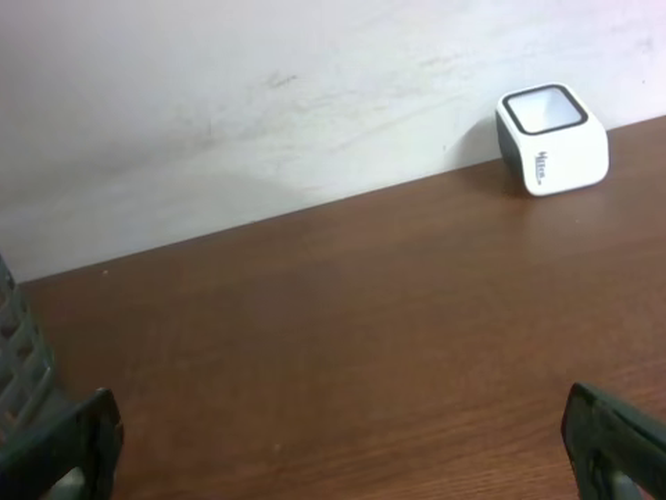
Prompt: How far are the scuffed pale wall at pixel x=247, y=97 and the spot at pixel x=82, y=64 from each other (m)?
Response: 0.198

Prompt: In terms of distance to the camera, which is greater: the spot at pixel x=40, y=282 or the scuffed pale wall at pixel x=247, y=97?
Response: spot at pixel x=40, y=282

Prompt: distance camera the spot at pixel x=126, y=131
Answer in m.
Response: 0.585

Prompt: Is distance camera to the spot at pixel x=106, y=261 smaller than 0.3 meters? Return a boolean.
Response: False

